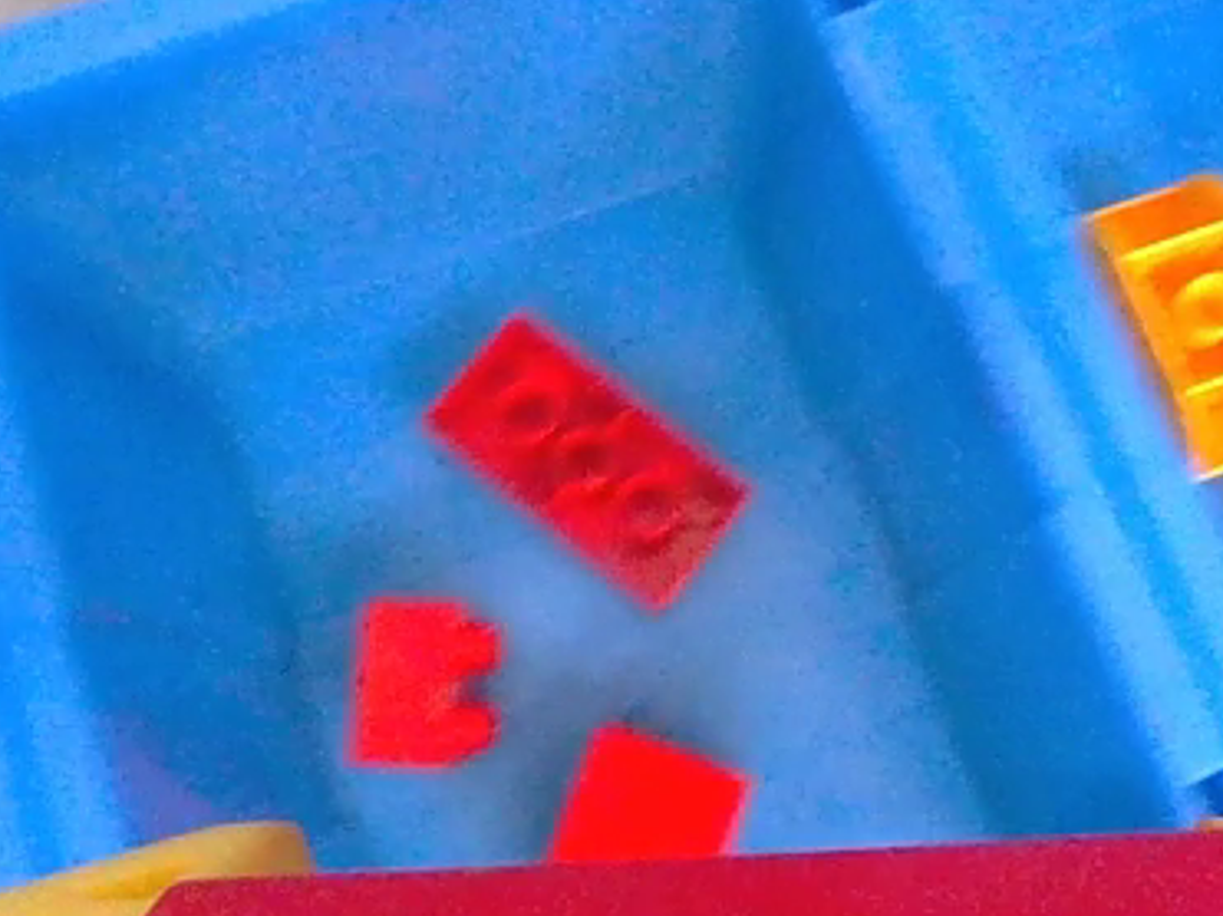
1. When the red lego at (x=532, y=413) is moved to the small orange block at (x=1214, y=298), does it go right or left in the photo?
right
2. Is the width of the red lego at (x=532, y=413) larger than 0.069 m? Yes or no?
no
